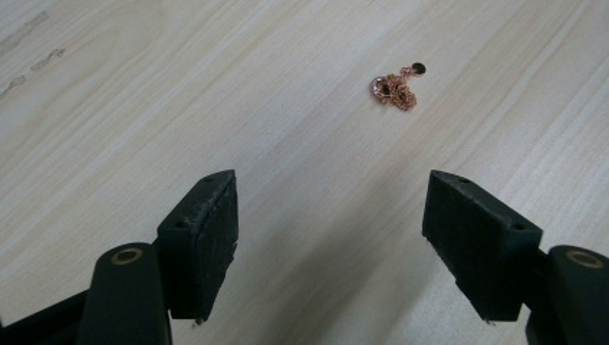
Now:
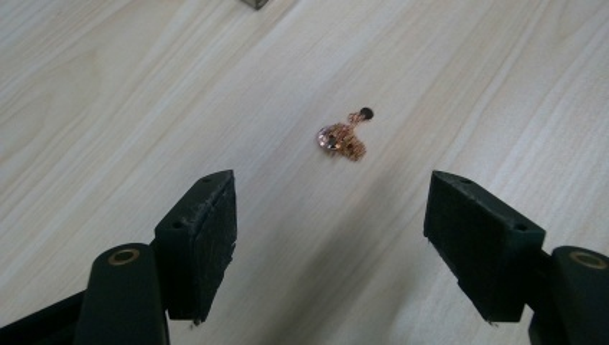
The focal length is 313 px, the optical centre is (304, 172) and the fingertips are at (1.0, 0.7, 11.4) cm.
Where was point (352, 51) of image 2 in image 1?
[408, 10]
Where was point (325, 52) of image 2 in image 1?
[381, 9]
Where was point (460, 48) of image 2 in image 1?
[514, 14]
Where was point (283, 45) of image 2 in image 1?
[341, 0]
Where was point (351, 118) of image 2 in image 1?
[403, 71]
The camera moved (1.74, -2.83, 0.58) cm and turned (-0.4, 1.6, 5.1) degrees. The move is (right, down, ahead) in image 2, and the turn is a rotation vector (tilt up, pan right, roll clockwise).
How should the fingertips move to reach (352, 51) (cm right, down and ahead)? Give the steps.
Same point in image 1: (408, 10)
Lens distortion: small
Corrected for the turn = (408, 10) rotated by (0.4, -1.6, -5.1) degrees = (384, 0)
Parallax in y = 0 − 51 = -51 px
Pixels from centre = 0 − 172 = -172 px
Depth = (focal length × move down − pixels from centre × move ahead) / parallax = (313 × (-2.83) − (-172) × 0.58) / (-51) = (-885.79 − (-99.76)) / (-51) = -786.03 / (-51) = 15.4 cm
Right of the camera = (x − centre x) × depth / focal length = (352 − 304) × 15.4 / 313 = 2.4 cm
Down from the camera = (y − centre y) × depth / focal length = (51 − 172) × 15.4 / 313 = -6.0 cm
Offset = (right, down, depth) − fingertips = (2.4, -6.0, 15.4) − (1.0, 0.7, 11.4) = (1.4, -6.7, 4.0) cm
Is that point where the fingertips would close? no
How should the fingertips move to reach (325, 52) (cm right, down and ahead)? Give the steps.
Same point in image 1: (381, 9)
Lens distortion: small
Corrected for the turn = (381, 9) rotated by (0.4, -1.6, -5.1) degrees = (357, 1)
Parallax in y = 1 − 52 = -51 px
Pixels from centre = 1 − 172 = -171 px
Depth = (focal length × move down − pixels from centre × move ahead) / parallax = (313 × (-2.83) − (-171) × 0.58) / (-51) = (-885.79 − (-99.18)) / (-51) = -786.61 / (-51) = 15.4 cm
Right of the camera = (x − centre x) × depth / focal length = (325 − 304) × 15.4 / 313 = 1.0 cm
Down from the camera = (y − centre y) × depth / focal length = (52 − 172) × 15.4 / 313 = -5.9 cm
Offset = (right, down, depth) − fingertips = (1.0, -5.9, 15.4) − (1.0, 0.7, 11.4) = (0.0, -6.6, 4.0) cm
Is that point where the fingertips would close? no
